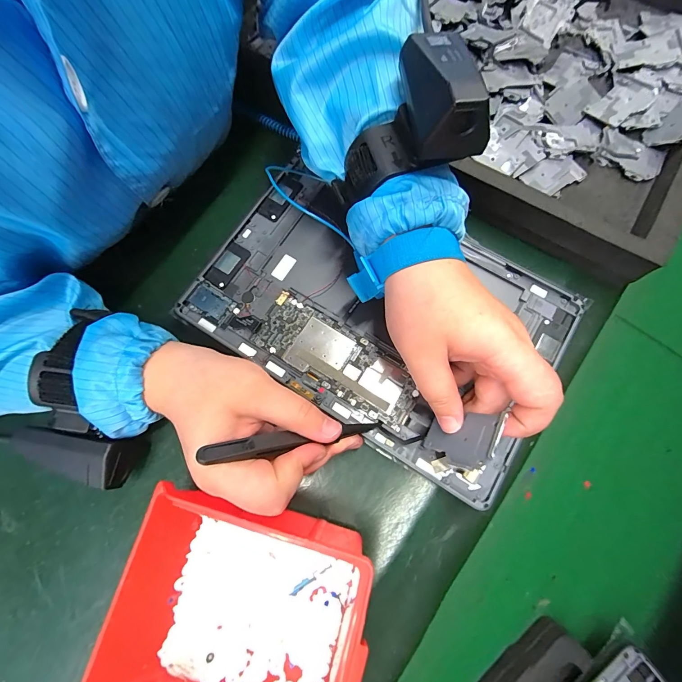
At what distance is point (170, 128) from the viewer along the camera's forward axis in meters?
0.21

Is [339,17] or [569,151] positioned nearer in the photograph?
[339,17]

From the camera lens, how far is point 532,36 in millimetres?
302

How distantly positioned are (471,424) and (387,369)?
69 millimetres

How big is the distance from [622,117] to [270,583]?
436mm

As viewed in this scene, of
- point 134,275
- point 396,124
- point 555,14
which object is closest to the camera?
point 396,124

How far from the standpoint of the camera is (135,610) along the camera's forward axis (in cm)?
20.1

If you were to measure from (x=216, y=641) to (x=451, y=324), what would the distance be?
23.8 centimetres

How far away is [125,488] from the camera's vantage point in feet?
0.79

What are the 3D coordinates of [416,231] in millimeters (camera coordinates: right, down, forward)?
(41, -60, 187)

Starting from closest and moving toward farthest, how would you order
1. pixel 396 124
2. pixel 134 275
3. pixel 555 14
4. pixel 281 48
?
pixel 396 124 < pixel 281 48 < pixel 134 275 < pixel 555 14

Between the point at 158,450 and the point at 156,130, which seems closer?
the point at 156,130

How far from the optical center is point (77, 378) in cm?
19.2

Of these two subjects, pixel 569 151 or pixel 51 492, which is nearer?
pixel 51 492

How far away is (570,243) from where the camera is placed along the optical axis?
0.26 metres

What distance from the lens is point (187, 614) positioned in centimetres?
21.7

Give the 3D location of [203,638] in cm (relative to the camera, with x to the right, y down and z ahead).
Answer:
(-8.5, 18.4, 21.3)

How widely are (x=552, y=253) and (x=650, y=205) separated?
0.07 meters

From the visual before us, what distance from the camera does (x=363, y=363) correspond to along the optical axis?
247mm

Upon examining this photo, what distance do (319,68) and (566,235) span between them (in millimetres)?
208

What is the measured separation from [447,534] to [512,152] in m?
0.29

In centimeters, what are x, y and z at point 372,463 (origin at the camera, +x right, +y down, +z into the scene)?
(2.2, 8.8, 24.8)

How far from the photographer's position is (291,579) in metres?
0.22
